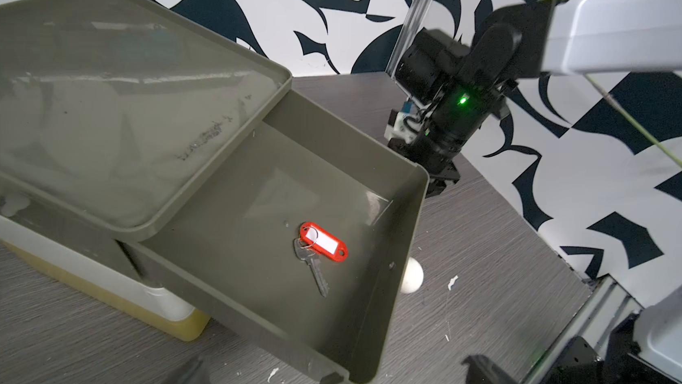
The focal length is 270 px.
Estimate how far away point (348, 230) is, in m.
0.266
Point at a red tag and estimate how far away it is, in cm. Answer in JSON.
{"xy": [315, 236], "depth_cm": 24.2}
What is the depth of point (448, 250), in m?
0.489
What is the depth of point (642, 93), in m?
0.463
